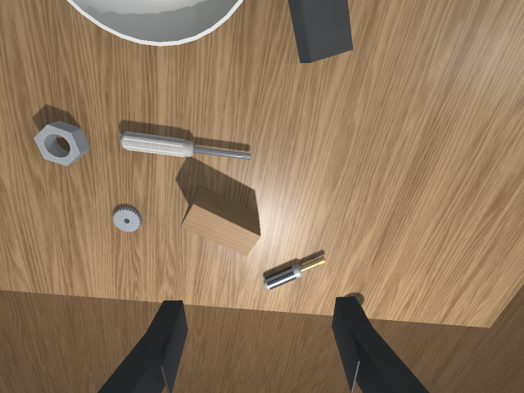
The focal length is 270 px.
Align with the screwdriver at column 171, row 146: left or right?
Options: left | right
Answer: left
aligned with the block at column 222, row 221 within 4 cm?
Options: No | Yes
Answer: No
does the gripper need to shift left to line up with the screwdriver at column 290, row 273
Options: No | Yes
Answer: No
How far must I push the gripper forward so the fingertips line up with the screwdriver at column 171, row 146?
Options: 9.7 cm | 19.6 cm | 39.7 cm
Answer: 19.6 cm
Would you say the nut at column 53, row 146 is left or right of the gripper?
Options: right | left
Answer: left
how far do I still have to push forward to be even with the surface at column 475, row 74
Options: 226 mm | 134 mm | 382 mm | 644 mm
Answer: 226 mm
